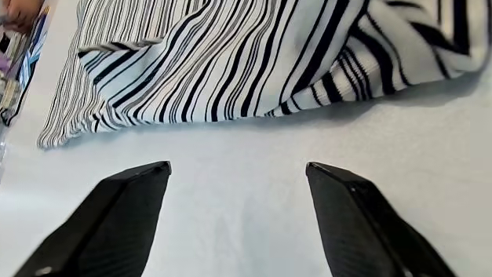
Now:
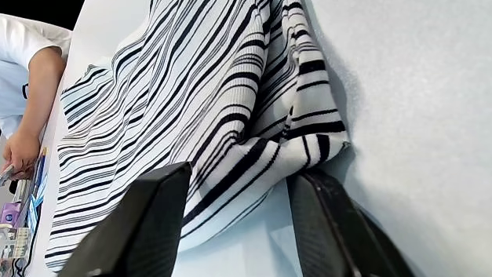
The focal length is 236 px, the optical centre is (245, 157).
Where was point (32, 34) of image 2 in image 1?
out of view
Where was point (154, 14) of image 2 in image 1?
out of view
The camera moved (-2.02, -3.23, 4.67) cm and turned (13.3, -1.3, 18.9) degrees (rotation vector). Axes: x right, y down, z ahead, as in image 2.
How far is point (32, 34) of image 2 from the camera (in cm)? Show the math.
In image 1: out of view, so can't triangulate
Estimated depth ≈ 73.5 cm
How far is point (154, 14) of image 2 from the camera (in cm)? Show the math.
In image 1: out of view, so can't triangulate
Estimated depth ≈ 22.3 cm
